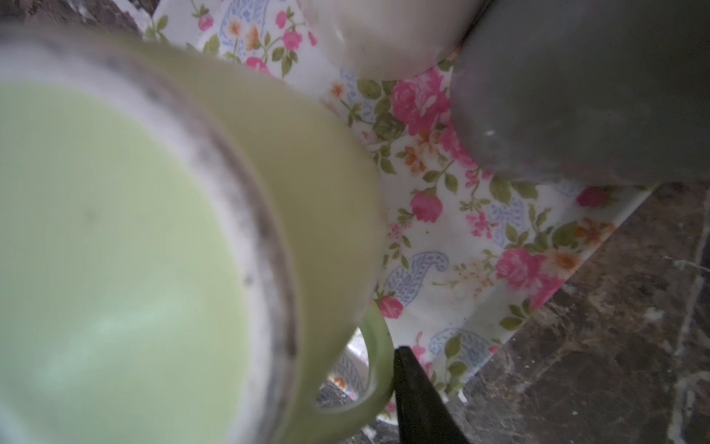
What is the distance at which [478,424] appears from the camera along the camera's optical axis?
5.64 inches

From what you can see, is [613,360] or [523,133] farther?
[613,360]

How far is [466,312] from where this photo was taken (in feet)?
0.429

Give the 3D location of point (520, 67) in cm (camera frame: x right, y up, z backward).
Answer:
(5.0, 4.3, -7.4)

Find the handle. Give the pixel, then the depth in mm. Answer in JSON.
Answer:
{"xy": [378, 365], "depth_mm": 81}

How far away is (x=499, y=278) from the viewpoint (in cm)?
12.7

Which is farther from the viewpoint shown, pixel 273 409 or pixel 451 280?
pixel 451 280

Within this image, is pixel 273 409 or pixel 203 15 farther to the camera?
pixel 203 15

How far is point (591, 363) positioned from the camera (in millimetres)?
132

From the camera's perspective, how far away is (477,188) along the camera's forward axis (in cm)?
12.1

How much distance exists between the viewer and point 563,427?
0.456 feet

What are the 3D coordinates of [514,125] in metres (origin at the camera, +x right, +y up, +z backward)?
(0.054, 0.030, -0.084)

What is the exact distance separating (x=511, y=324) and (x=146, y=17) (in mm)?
231

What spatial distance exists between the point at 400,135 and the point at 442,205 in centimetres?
3.8

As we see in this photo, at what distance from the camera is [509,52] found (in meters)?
0.076

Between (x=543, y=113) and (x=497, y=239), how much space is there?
0.066 meters

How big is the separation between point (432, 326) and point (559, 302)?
0.067 m

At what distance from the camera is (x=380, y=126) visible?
0.121 meters
